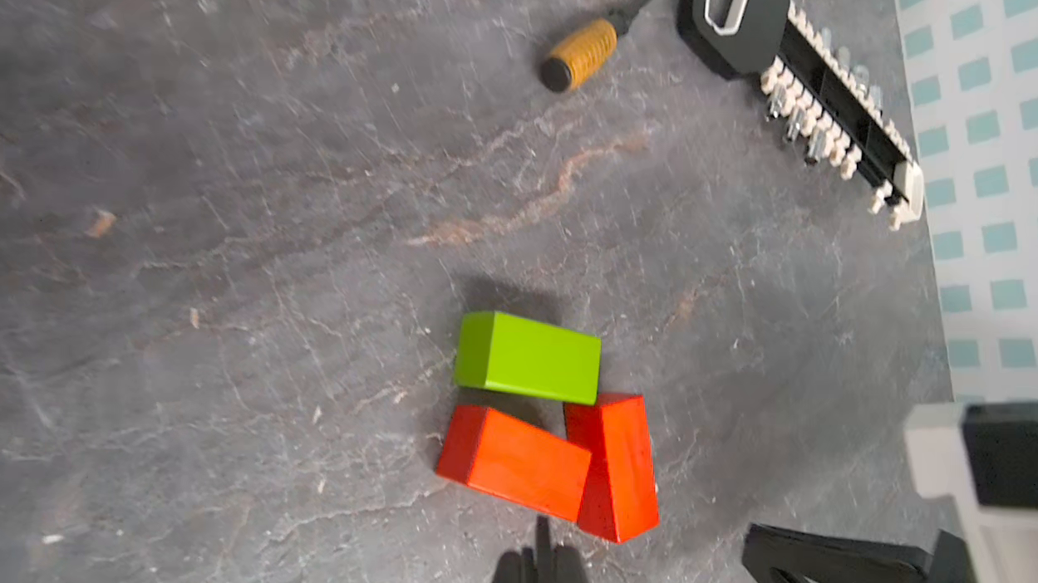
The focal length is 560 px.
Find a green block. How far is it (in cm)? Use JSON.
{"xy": [515, 356], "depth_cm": 23.3}
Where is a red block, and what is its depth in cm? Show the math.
Location: (504, 457)
Endpoints: (447, 436), (584, 484)
Apparent size = sqrt((584 - 447)**2 + (484 - 436)**2) = 145 px
Physical size ~ 6.3 cm
Depth = focal length * physical size / apparent size = 560 * 6.3 / 145 = 24.3 cm
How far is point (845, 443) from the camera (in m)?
0.440
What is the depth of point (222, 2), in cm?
21.0
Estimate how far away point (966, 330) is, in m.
0.650
